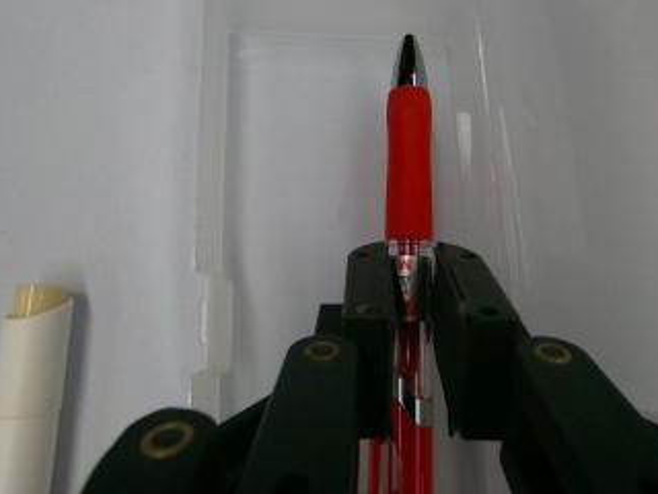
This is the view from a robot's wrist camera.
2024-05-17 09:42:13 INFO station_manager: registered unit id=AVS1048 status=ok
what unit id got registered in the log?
AVS1048
Farther one, the red pen seen at (408, 163) or the surface at (436, 136)?
the surface at (436, 136)
Depth estimate for the surface at (504, 40), please.
approx. 5.5 inches
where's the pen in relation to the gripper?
the pen is between the two black gripper fingers.
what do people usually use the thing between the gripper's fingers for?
it's normally used for writing or drawing on paper.
What's the range from the camera to the surface at (572, 272)?
approx. 4.9 inches
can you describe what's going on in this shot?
a black gripper has its fingers on either side of a red pen with a clear barrel, over a clear plastic tray on a white surface. off to the left there's a cream-colored stick-like object in a white sleeve, partly cut off by the edge of the photo.
